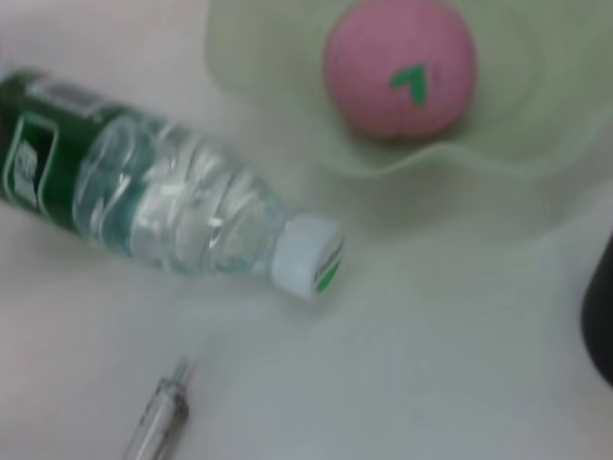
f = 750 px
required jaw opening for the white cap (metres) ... 0.03
